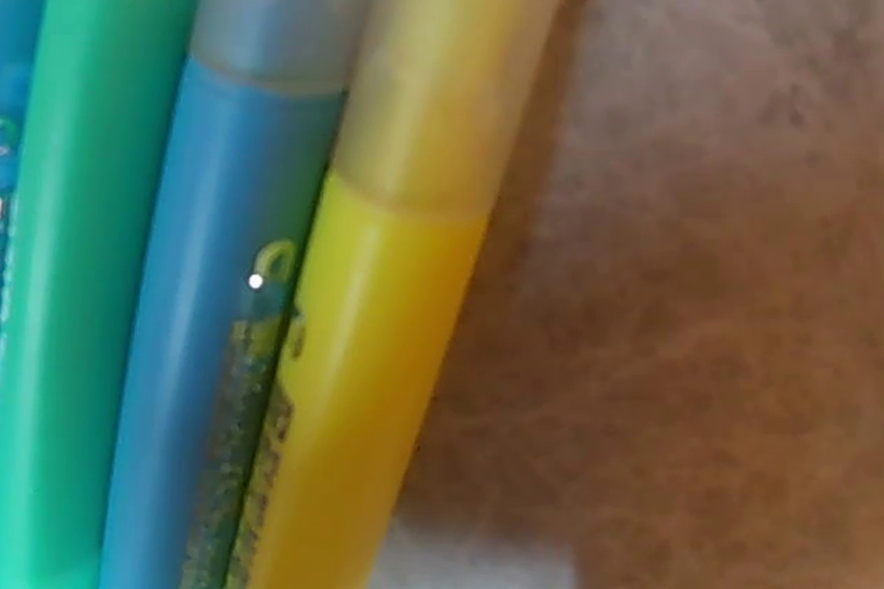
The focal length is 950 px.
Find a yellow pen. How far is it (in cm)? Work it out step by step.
Location: (365, 302)
Edge pixels: (297, 286), (454, 329)
Size in the image = sqrt((454 - 297)^2 + (329 - 286)^2) = 163 px
Physical size ≈ 1.5 cm
Depth = focal length * physical size / size in the image = 950 * 1.5 / 163 = 8.7 cm
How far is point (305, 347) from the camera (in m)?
0.084
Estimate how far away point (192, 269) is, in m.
0.085
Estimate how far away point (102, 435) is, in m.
0.095
